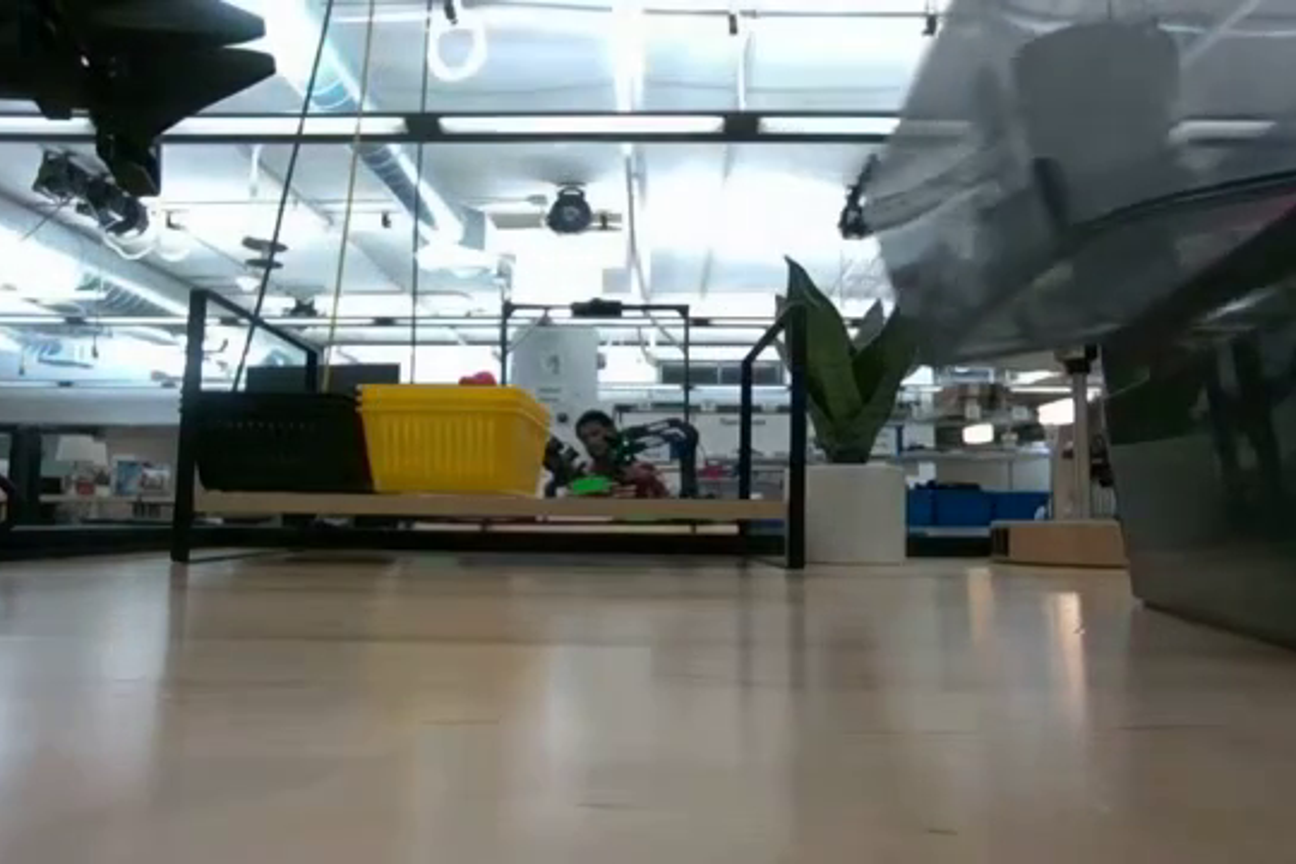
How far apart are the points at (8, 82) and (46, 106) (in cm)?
1.8
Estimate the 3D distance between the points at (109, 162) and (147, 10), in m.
0.095
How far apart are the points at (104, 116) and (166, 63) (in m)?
0.042
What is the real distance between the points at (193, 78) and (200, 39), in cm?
3.6
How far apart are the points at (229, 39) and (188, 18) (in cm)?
1.8
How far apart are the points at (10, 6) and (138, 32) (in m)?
0.052
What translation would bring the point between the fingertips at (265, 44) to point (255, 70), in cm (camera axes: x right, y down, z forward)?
-0.9, 1.0, 0.7
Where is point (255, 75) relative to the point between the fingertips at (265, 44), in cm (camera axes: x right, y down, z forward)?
-0.8, 1.3, 0.7
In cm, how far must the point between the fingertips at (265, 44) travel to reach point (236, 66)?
2.0
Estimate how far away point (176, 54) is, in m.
0.404
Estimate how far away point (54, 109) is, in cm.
38.1
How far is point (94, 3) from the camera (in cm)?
34.5
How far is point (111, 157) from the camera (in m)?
0.419
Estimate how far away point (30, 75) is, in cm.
35.9
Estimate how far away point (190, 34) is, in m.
0.367
